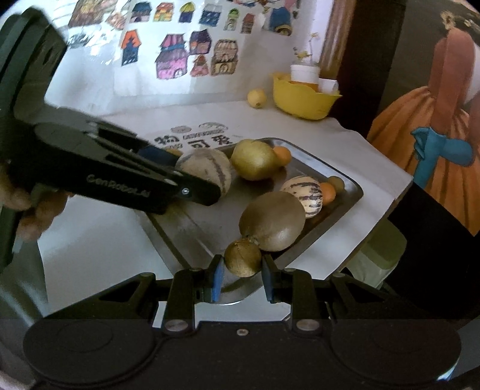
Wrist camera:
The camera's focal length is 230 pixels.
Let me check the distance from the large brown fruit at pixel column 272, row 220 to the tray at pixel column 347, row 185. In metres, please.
The distance is about 0.198 m.
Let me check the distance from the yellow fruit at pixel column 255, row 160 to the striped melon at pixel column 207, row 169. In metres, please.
The distance is about 0.116 m.
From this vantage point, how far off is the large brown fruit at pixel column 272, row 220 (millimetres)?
The depth is 193 mm.
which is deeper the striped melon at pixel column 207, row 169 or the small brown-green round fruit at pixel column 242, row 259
The striped melon is further.
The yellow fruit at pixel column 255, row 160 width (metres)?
0.055 m
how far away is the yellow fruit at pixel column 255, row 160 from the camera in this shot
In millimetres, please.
Looks like 278 mm.
